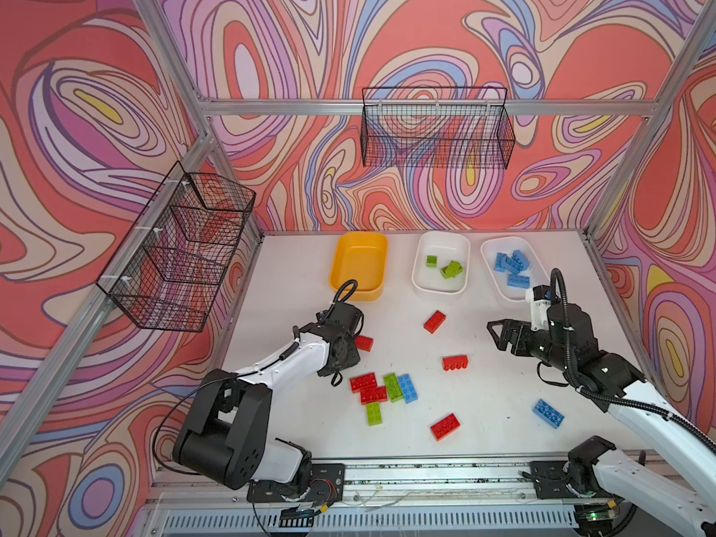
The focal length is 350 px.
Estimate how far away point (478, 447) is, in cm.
79.3
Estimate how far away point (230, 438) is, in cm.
43.0
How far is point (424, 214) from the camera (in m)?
1.240
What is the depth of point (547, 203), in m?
1.206
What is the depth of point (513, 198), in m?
1.199
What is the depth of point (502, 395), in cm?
88.0
